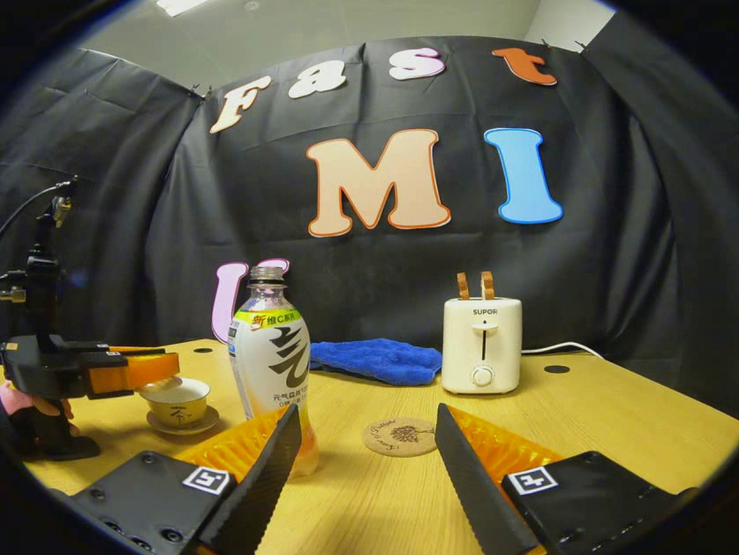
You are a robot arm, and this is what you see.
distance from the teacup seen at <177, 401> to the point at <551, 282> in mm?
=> Roughly 706 millimetres
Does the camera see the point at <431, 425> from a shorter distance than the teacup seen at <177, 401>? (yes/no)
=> No
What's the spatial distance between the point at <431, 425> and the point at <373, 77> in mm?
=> Roughly 1049 millimetres
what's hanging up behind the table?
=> there's a black cloth backdrop with big colorful letters on it.
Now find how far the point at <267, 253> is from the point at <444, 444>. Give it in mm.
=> Roughly 750 millimetres
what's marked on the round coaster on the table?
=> a dark plant-like design with some writing
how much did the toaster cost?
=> can't tell from the photo
